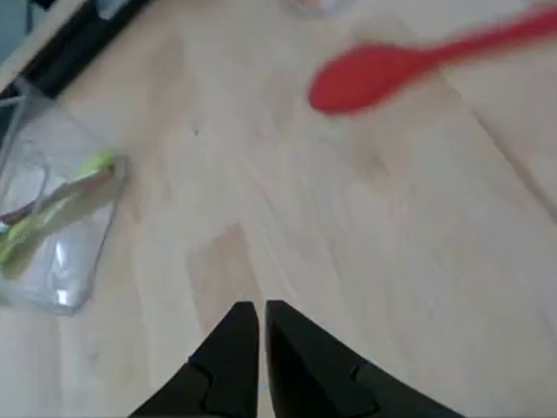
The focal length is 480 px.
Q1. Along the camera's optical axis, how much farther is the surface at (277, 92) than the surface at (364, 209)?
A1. roughly 6.6cm

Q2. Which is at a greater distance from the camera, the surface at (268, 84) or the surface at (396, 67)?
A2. the surface at (268, 84)

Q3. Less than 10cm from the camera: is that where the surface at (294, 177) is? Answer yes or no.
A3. no

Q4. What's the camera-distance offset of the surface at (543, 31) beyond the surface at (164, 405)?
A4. roughly 18.0cm

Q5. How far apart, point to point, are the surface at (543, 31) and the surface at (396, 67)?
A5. roughly 6.7cm

